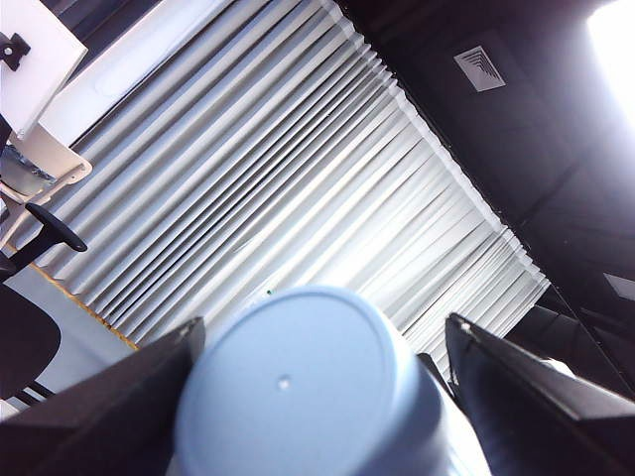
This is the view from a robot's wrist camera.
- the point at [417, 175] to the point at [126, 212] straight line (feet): 6
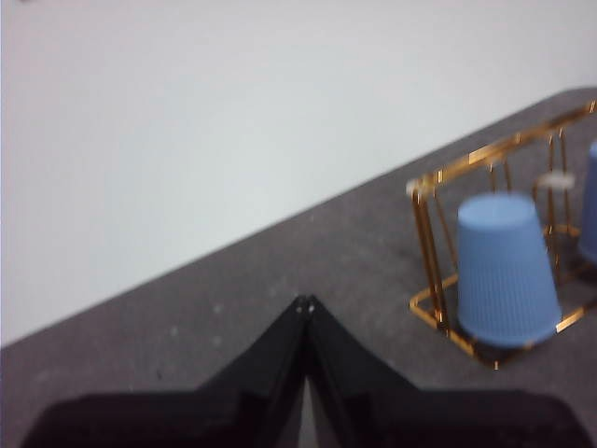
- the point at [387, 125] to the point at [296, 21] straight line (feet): 1
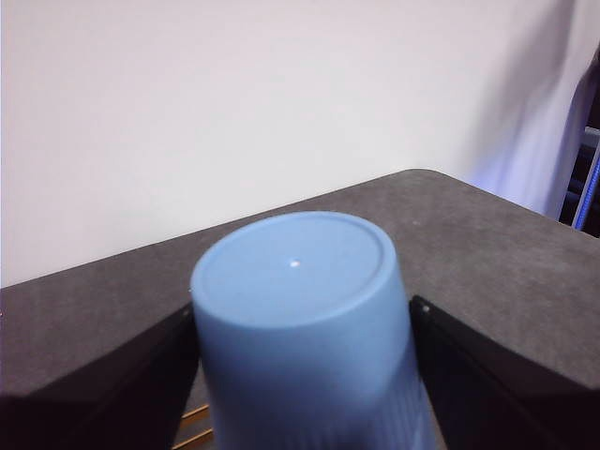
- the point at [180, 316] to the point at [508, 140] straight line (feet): 3
